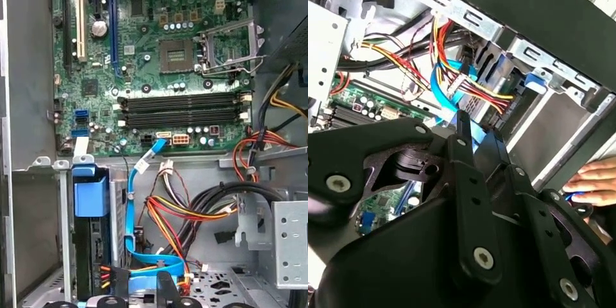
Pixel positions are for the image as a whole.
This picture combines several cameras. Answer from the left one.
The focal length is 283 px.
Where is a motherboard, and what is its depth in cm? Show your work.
Position in the image: (180, 70)
Edge pixels: (54, 78), (251, 78)
Apparent span = 251 - 54 = 197 px
Physical span ≈ 24.4 cm
Depth = focal length * physical span / apparent span = 283 * 24.4 / 197 = 35.1 cm
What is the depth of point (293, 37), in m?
0.255
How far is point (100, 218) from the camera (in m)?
0.220
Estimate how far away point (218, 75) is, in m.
0.340
